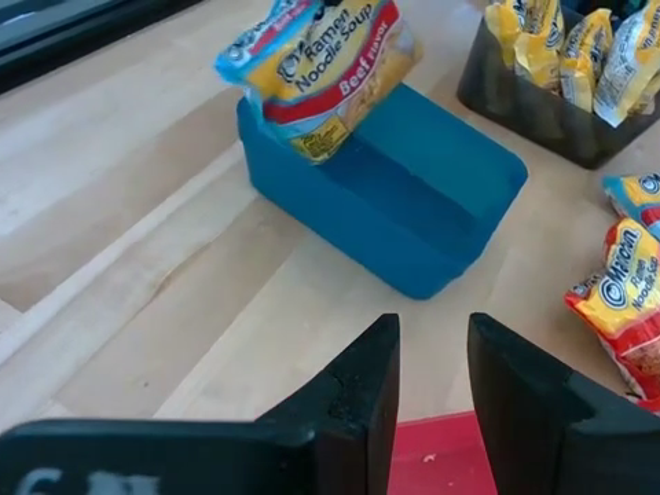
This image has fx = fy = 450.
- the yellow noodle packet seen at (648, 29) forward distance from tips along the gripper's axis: 34.8 cm.
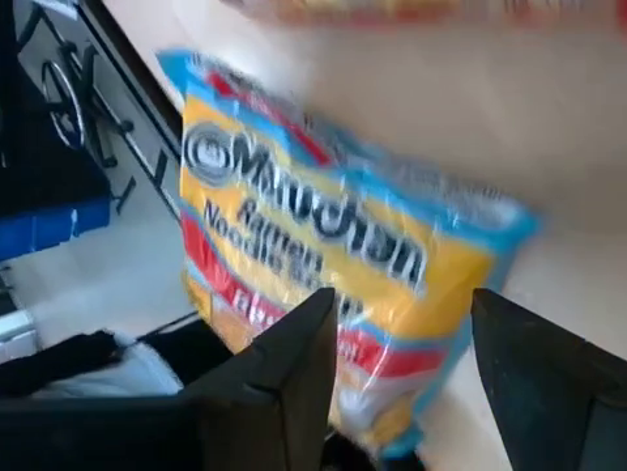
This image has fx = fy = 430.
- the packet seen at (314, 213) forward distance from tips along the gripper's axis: 2.0 cm.
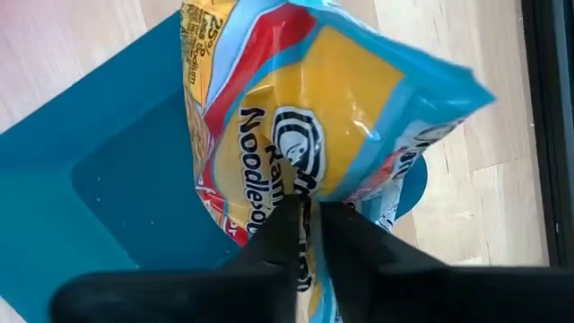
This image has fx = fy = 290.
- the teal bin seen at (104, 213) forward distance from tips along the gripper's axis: 6.7 cm.
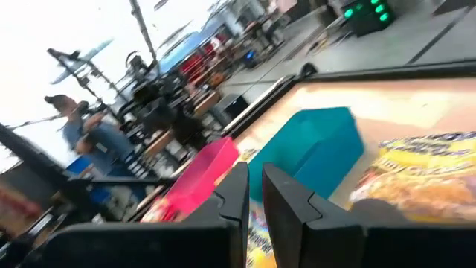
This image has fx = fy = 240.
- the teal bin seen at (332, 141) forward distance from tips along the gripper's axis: 20.2 cm.
